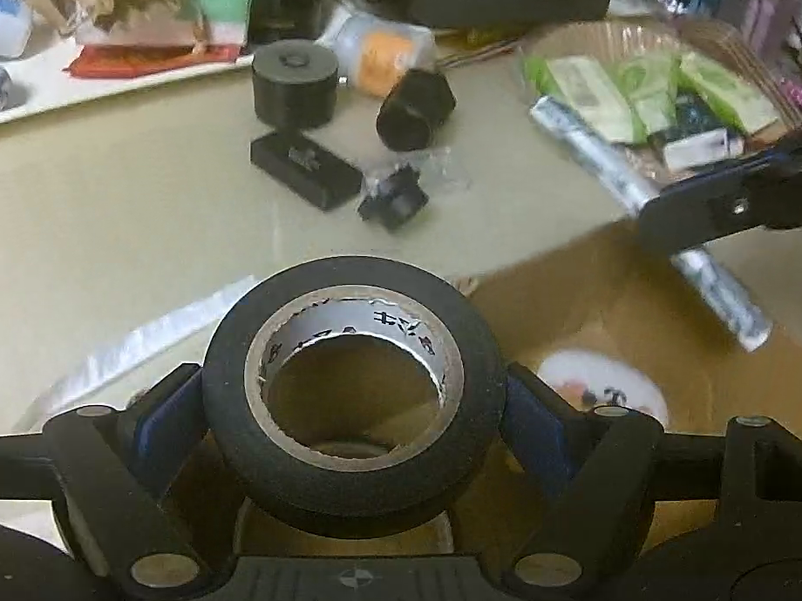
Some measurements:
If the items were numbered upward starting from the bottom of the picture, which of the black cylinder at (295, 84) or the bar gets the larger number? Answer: the black cylinder
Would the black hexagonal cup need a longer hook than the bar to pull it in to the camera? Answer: yes
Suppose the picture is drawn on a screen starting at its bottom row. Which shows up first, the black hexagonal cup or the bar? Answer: the bar
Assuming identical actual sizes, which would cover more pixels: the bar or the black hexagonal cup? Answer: the bar
